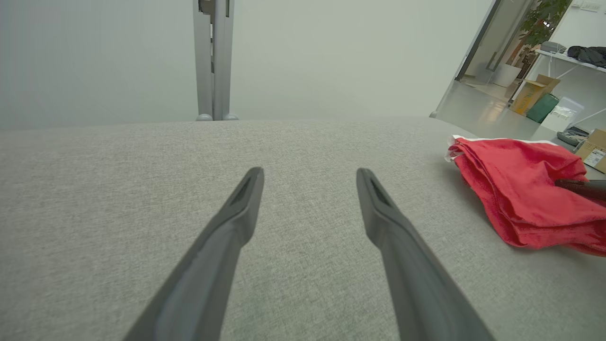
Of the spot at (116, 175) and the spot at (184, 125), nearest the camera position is the spot at (116, 175).
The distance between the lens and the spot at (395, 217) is 3.2 inches.
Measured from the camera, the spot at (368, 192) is 3.7 inches away.
